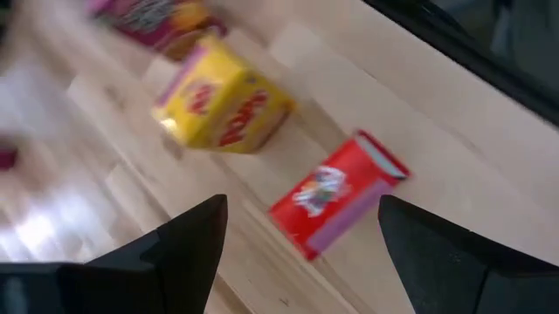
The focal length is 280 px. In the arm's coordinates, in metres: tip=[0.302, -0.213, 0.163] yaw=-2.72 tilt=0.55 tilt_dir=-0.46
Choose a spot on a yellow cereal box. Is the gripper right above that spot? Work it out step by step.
Yellow cereal box: pixel (222, 109)
Spot straight below the gripper: (331, 200)
Gap right in the picture ≈ -0.076 m
Gap up in the picture ≈ 0.058 m
Picture right, in the arm's axes = (cos(yaw), sin(yaw)) = (cos(-2.72), sin(-2.72)) = (-0.912, -0.409)
Picture up, in the arm's axes = (-sin(yaw), cos(yaw)) = (0.409, -0.912)
Move = gap right × picture right + gap up × picture up = -0.076 × (-0.912, -0.409) + 0.058 × (0.409, -0.912) = (0.093, -0.022) m
Goal = tip + move = (0.302, -0.213) + (0.093, -0.022) = (0.395, -0.235) m
Length of the move = √(0.093² + (-0.022)²) = 0.096 m
Lined up (within 0.02 m)? 0.096 ≥ 0.02, so no
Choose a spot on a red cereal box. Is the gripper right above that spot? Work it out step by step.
Red cereal box: pixel (341, 191)
Spot straight below the gripper: (331, 200)
Gap right in the picture ≈ 0.005 m
Gap up in the picture ≈ 0.004 m
Picture right, in the arm's axes = (cos(yaw), sin(yaw)) = (cos(-2.72), sin(-2.72)) = (-0.912, -0.409)
Picture up, in the arm's axes = (-sin(yaw), cos(yaw)) = (0.409, -0.912)
Move = gap right × picture right + gap up × picture up = 0.005 × (-0.912, -0.409) + 0.004 × (0.409, -0.912) = (-0.003, -0.006) m
Goal = tip + move = (0.302, -0.213) + (-0.003, -0.006) = (0.299, -0.219) m
Length of the move = √((-0.003)² + (-0.006)²) = 0.007 m
Lined up (within 0.02 m)? 0.007 < 0.02, so yes
